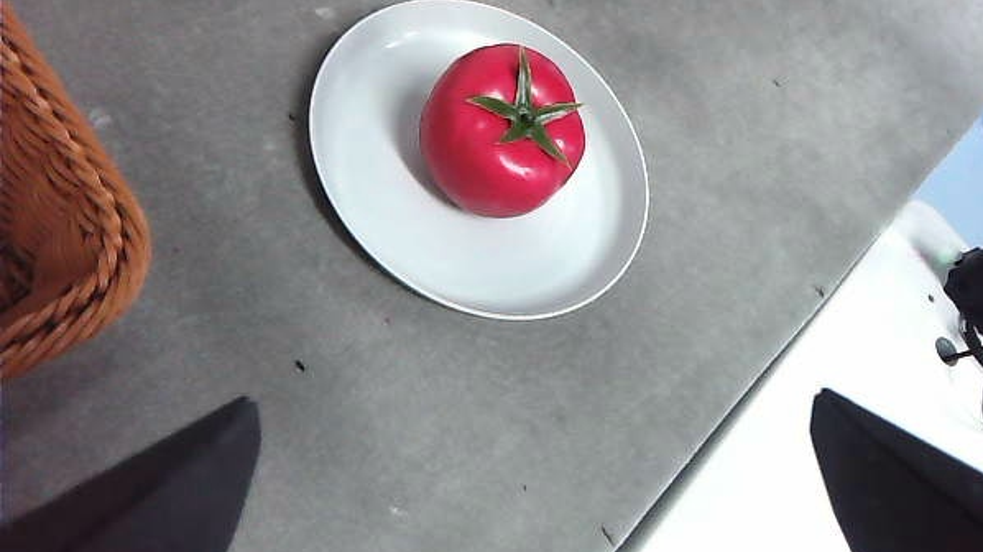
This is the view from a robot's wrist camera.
How far forward, along the gripper's axis, is the tomato from the tips of the jaws (m)? Leave out the unit. -> 0.231
Do I correct left or right to get aligned with the tomato? -> left
